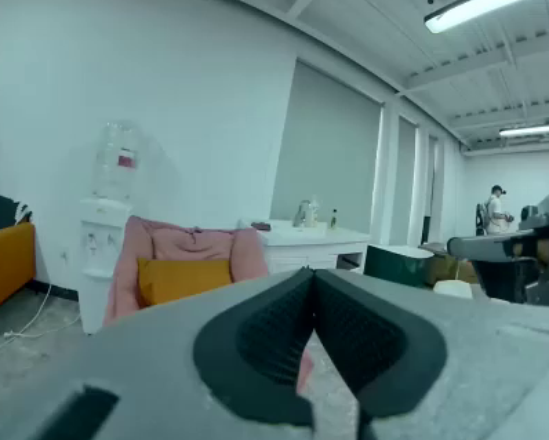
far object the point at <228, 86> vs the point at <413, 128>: The point at <413, 128>
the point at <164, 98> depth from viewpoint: 1.33 m
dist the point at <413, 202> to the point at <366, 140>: 1.55 m
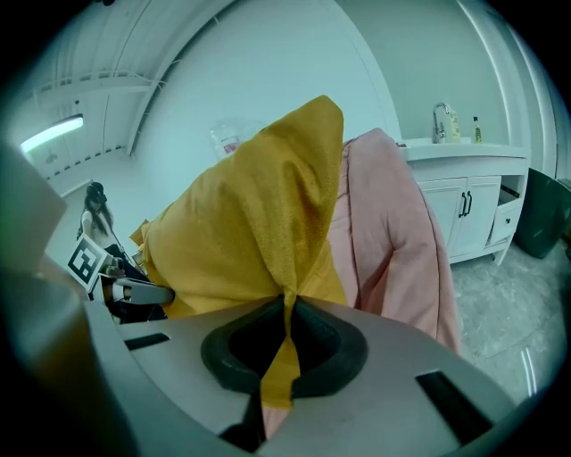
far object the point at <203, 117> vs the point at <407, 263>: The point at <203, 117>
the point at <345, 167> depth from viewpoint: 0.36 m
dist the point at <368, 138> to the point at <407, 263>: 0.33 m
